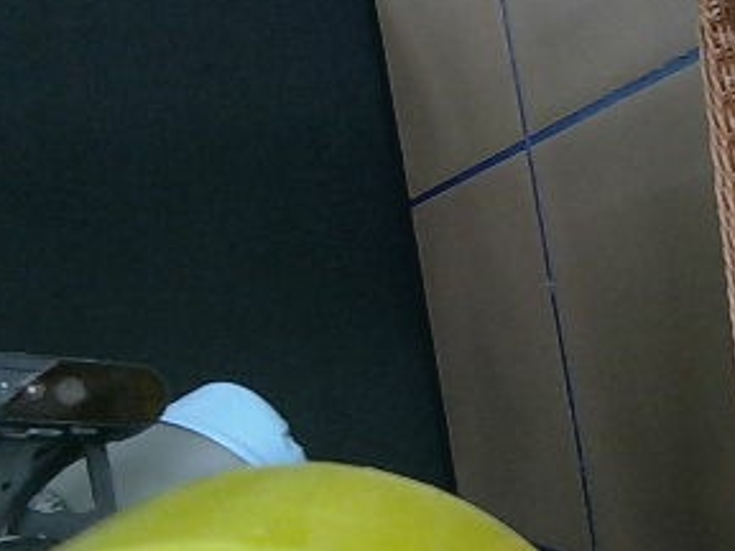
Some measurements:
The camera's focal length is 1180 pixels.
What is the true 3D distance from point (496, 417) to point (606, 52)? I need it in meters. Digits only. 0.49
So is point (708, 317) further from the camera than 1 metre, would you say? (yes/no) No
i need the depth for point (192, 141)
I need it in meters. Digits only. 1.42
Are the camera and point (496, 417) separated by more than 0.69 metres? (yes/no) Yes
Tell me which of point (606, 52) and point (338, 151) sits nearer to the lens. point (606, 52)
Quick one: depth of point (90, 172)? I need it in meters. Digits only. 1.39
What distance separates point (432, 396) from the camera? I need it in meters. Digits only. 1.46
